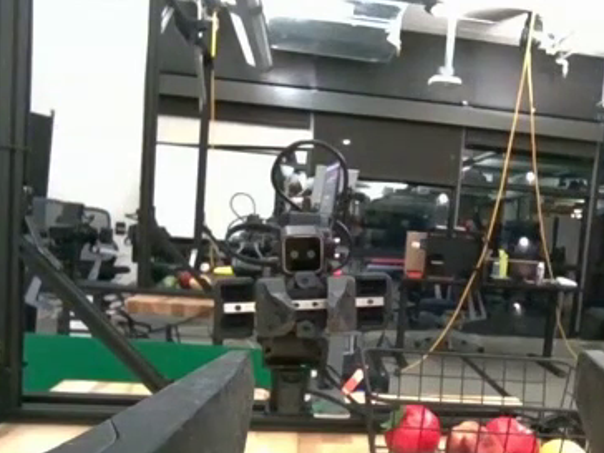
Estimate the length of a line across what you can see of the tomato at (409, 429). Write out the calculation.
Physical size ≈ 6.5 cm
Endpoints: (394, 414), (432, 452)
Apparent size = √((432 - 394)² + (452 - 414)²) = 54 px
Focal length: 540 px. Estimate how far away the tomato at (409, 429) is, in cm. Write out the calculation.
Depth = focal length · physical size / apparent size = 540 · 6.5 / 54 = 65.0 cm
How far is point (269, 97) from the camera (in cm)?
460.5
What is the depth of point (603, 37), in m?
4.001
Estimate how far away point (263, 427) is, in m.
0.727
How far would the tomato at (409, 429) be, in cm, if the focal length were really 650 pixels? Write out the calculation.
Depth = focal length · physical size / apparent size = 650 · 6.5 / 54 = 78.2 cm
